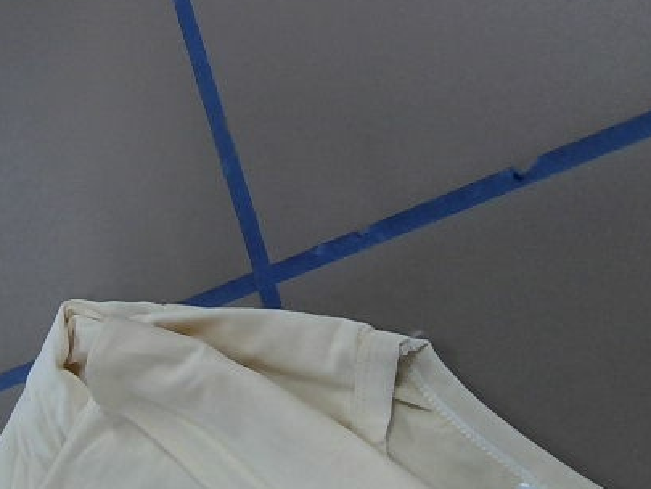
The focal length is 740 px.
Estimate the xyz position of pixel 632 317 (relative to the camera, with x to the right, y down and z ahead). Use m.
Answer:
(0.120, 0.029, 0.298)

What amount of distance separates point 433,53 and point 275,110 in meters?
0.080

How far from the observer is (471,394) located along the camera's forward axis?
313 mm

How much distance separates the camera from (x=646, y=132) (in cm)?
30.6

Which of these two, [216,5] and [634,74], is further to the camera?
[216,5]

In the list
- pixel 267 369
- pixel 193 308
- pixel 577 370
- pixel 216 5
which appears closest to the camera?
pixel 577 370

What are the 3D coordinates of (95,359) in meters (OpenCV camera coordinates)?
(-0.112, 0.056, 0.356)

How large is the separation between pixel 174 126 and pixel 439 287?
0.167 metres

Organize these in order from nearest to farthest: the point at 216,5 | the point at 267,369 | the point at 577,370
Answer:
the point at 577,370
the point at 267,369
the point at 216,5

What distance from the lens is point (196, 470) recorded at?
353 mm

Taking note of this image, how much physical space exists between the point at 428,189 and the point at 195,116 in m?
0.133

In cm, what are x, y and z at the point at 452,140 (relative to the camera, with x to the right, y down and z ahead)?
(5.6, -4.6, 33.4)

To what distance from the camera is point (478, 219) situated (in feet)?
1.063

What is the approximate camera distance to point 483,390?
1.027ft

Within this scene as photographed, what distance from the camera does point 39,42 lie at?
0.442m

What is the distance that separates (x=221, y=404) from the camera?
34.6 cm

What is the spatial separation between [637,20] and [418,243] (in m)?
0.126

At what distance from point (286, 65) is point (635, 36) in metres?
0.157

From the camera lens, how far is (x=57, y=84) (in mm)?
432

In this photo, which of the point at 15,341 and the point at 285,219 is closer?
the point at 285,219

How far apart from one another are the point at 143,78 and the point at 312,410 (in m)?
0.205

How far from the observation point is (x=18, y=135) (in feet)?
1.438

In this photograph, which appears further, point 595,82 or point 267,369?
point 267,369
